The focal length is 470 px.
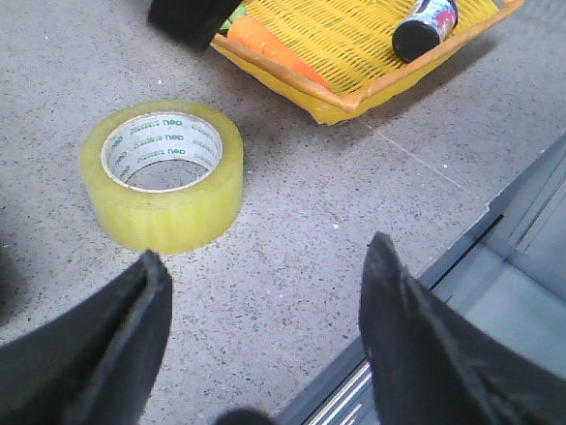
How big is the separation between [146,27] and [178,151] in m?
0.213

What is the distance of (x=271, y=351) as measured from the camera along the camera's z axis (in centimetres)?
29.0

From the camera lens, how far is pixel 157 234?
31.3 cm

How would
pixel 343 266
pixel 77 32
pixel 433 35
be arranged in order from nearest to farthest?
pixel 343 266
pixel 433 35
pixel 77 32

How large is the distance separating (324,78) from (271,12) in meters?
0.136

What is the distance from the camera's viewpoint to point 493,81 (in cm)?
48.5

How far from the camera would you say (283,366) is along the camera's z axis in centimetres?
28.5

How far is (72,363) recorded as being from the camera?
0.231 ft

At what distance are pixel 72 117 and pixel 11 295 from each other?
17.5 cm

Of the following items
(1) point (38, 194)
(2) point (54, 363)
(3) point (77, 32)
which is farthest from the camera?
(3) point (77, 32)

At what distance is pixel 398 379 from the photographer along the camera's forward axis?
0.100 m

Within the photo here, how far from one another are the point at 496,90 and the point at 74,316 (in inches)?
19.17

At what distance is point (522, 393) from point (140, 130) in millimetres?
331

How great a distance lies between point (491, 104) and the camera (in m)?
0.461

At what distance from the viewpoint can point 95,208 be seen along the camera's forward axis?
0.321 metres

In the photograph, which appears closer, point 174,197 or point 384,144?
point 174,197

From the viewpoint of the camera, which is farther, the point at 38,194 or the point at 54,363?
the point at 38,194

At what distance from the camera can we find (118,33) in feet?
1.650

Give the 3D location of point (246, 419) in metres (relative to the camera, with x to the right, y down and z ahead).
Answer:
(-0.010, 0.058, 0.138)

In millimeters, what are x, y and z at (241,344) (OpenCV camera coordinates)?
(-25, 79, 292)

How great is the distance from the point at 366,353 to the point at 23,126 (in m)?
0.387

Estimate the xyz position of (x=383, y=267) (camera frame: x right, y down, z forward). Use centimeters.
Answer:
(2.3, 1.3, 11.2)

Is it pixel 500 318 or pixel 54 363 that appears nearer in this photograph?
pixel 54 363
